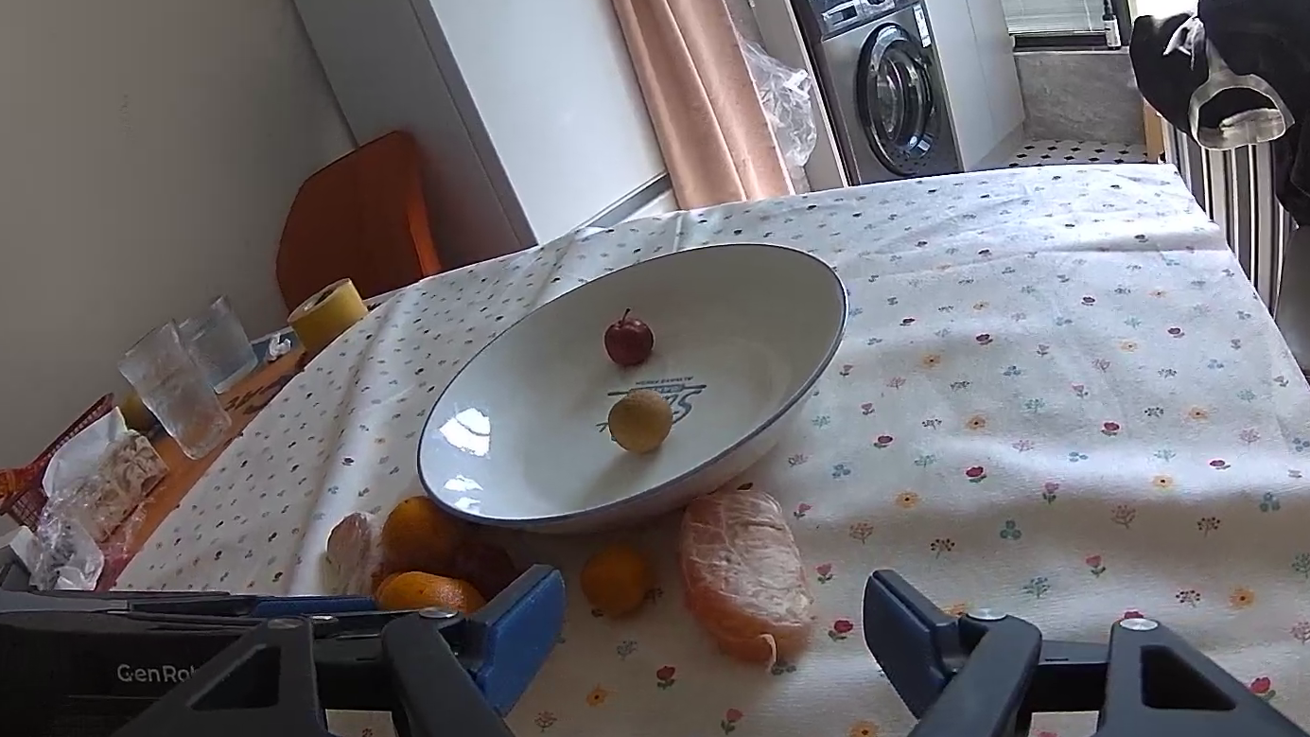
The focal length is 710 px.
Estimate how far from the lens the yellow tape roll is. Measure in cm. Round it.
64 centimetres
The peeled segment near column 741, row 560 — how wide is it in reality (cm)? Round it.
4 centimetres
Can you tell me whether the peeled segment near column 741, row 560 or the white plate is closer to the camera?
the peeled segment
